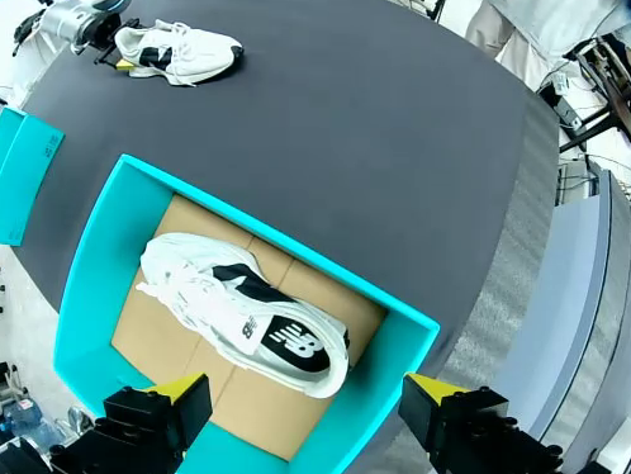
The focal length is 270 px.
Q1. Could a parallel gripper set to 7 inches close around the shoe at [209, 281]? Format: JSON
A1. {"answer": true}

